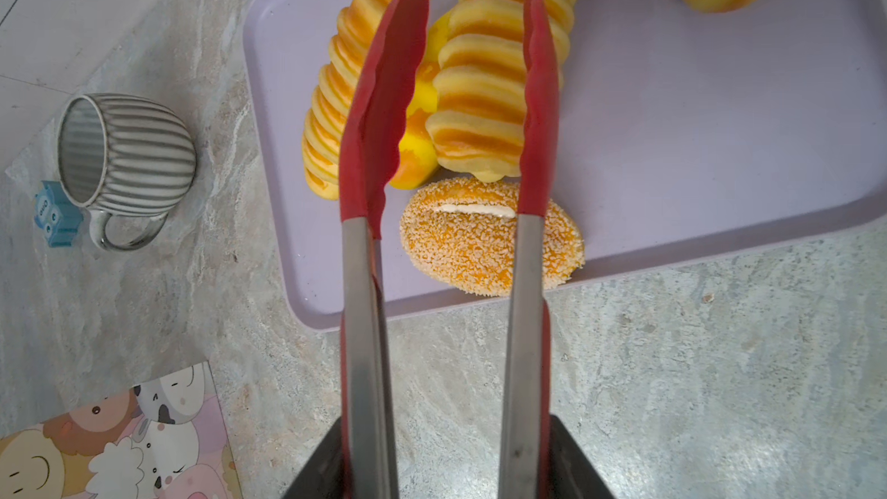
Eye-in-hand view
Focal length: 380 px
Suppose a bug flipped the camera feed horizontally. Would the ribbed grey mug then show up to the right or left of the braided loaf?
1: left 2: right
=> 2: right
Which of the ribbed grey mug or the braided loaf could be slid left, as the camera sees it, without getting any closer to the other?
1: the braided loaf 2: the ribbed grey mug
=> 2: the ribbed grey mug
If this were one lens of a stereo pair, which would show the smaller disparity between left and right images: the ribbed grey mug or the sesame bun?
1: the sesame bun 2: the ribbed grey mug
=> 2: the ribbed grey mug
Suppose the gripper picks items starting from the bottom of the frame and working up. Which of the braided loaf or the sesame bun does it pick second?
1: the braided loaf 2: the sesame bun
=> 1: the braided loaf
